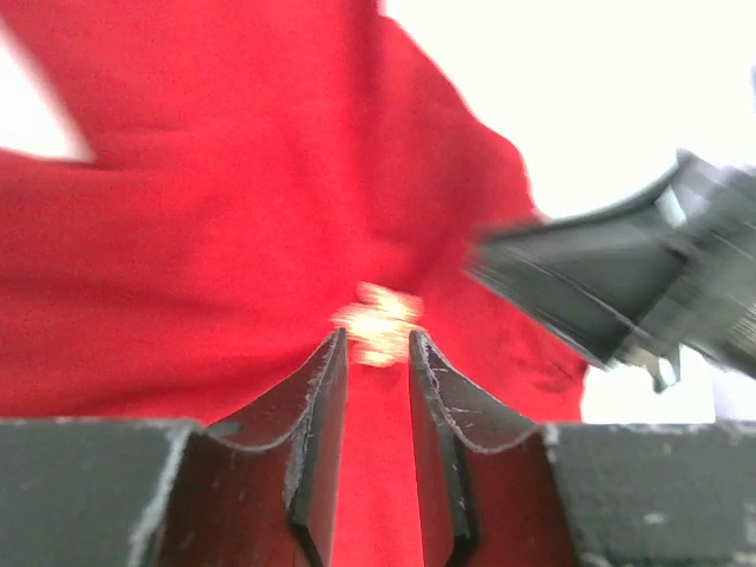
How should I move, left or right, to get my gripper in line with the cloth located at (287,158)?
Left.
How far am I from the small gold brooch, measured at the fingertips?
10.2 cm.
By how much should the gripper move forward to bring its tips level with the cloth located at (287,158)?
10.7 cm.
